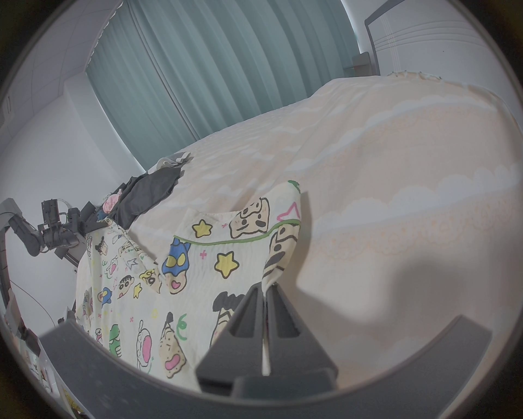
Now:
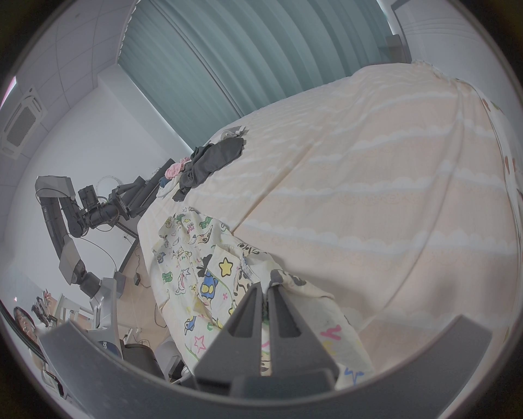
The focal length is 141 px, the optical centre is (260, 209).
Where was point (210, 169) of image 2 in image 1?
[135, 212]
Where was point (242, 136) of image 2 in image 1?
[183, 165]
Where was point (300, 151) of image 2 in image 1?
[231, 202]
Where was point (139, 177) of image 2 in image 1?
[88, 203]
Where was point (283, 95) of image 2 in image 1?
[241, 117]
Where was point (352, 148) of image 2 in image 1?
[336, 223]
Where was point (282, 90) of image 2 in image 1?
[239, 113]
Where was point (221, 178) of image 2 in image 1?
[140, 229]
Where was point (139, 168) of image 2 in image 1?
[89, 192]
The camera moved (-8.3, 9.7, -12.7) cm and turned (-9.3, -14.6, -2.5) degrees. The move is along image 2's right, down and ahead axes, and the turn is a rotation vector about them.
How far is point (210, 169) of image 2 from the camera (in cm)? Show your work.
Same point in image 1: (135, 212)
Lens distortion: too large to triangulate
Depth: about 57.9 cm
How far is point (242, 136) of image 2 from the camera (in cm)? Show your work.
Same point in image 1: (183, 165)
Lens distortion: too large to triangulate
Depth: about 75.6 cm
